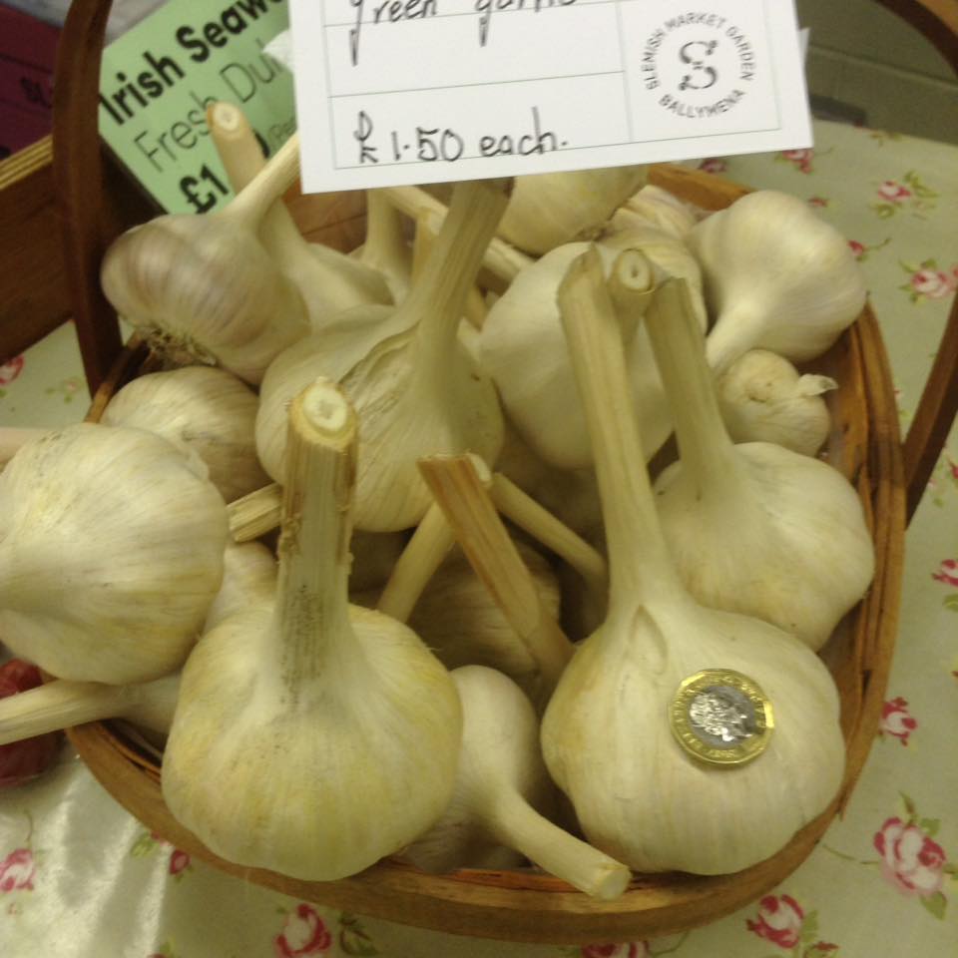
Measured end to end, the garlic bulb at <677, 673> is approximately 14.0 centimetres.
The distance from the camera to the gold outer ring of coin at <703, 746> is 32.2 centimetres.
The estimated width of the gold outer ring of coin at <703, 746> is 2.3 centimetres.
The real width of the garlic bulb at <677, 673> is roughly 6.0 centimetres.
